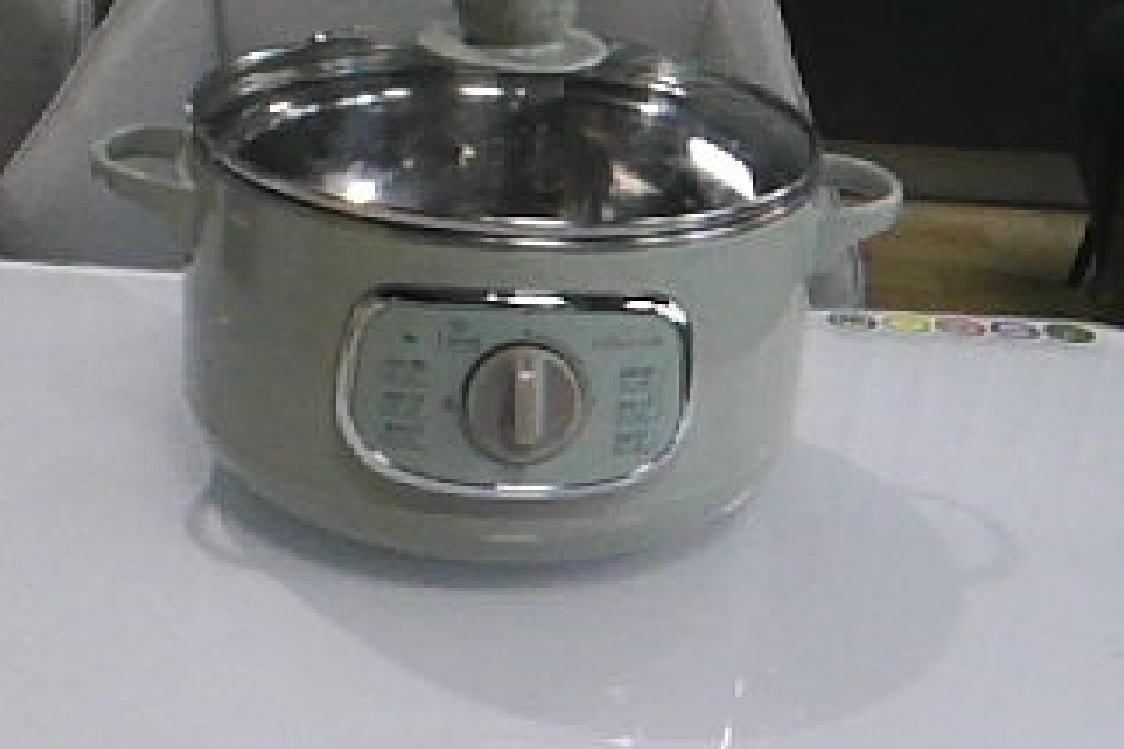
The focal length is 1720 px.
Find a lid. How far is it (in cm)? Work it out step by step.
Position in the image: (502, 124)
Edges: (237, 61), (814, 136)
Size in pixels = √((814 - 237)² + (136 - 61)²) = 582 px
Actual size ≈ 22.4 cm
Depth = focal length · actual size / size in pixels = 1720 · 22.4 / 582 = 66.2 cm
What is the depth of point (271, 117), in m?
0.63
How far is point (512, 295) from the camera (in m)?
0.56
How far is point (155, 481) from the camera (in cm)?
68.9
